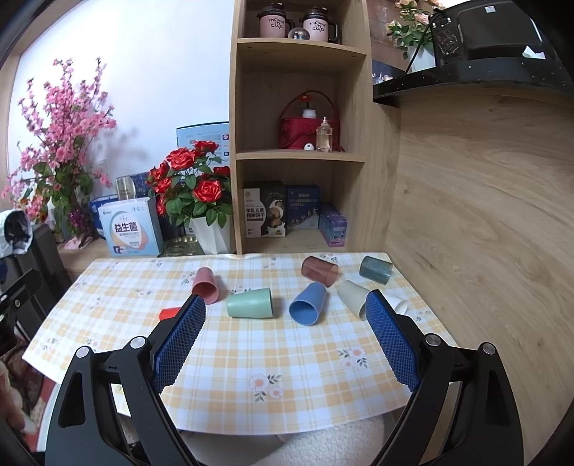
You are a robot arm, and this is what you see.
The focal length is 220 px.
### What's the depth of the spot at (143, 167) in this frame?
~36.0 inches

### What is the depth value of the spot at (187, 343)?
~3.4 inches

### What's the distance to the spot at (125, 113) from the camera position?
~30.4 inches

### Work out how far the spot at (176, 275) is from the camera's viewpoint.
~25.7 inches

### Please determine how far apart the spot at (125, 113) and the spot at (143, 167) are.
~12.9 inches

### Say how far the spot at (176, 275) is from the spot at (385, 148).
~31.4 inches

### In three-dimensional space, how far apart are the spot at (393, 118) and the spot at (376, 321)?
~28.7 inches

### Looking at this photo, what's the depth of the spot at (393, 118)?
~23.1 inches

